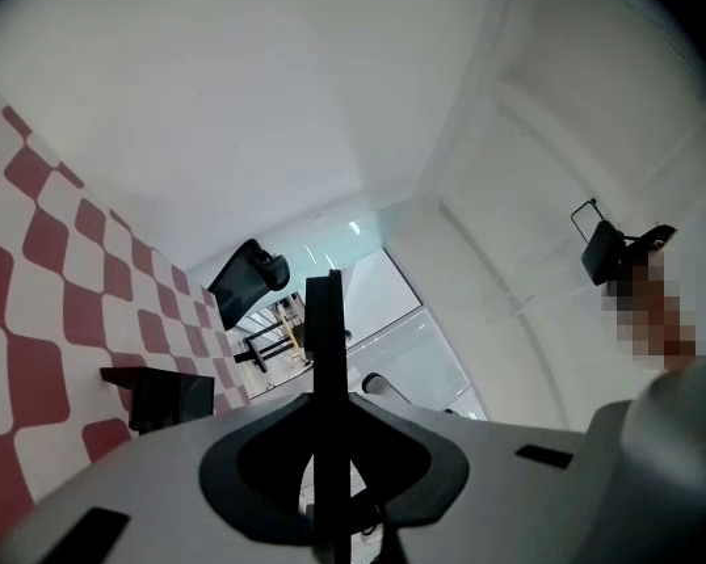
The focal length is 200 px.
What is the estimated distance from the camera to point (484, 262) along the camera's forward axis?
2.470 m

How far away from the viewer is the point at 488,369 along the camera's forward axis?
2.121 m

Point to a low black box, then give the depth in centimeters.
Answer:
(158,400), 12.4 centimeters

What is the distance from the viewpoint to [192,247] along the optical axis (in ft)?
3.215

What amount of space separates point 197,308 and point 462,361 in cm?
259.9

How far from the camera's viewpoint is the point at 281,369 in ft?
9.383

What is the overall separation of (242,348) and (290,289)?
5.175ft

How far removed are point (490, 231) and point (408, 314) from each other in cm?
140.5

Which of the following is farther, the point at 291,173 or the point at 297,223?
the point at 297,223

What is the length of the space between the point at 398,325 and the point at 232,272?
6.292 feet

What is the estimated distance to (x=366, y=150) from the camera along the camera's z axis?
1.184 m

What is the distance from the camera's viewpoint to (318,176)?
1.157 meters

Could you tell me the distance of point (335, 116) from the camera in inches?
34.32

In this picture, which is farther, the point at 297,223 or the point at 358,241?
the point at 358,241

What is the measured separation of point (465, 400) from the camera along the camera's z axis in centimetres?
205.0

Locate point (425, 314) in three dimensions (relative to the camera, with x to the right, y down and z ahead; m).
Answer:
(0.895, 0.384, 2.365)

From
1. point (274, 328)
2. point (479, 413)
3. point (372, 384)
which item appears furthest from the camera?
point (274, 328)

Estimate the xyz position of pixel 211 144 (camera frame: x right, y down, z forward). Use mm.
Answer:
(-583, -610, 642)
